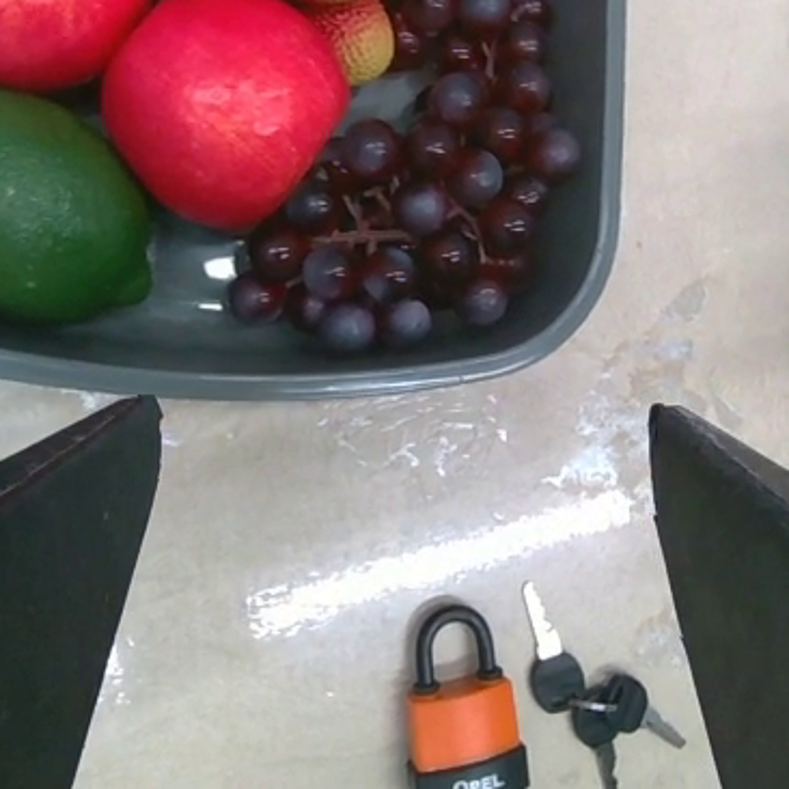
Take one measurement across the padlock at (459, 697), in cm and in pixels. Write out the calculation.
Physical size: about 4.1 cm
Edges: (407, 700), (511, 696)
Size in pixels = sqrt((511 - 407)^2 + (700 - 696)^2) = 104 px
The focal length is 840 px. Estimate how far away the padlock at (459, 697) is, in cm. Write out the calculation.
Depth = focal length * physical size / size in pixels = 840 * 4.1 / 104 = 33.1 cm
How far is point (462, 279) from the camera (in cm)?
30.2
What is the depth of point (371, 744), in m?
0.33
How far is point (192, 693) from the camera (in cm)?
30.8
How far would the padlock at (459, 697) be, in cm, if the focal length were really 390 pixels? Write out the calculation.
Depth = focal length * physical size / size in pixels = 390 * 4.1 / 104 = 15.4 cm
